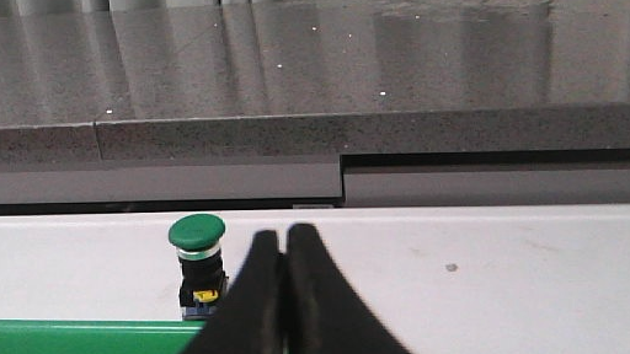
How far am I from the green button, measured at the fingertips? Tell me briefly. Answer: Roughly 297 mm.
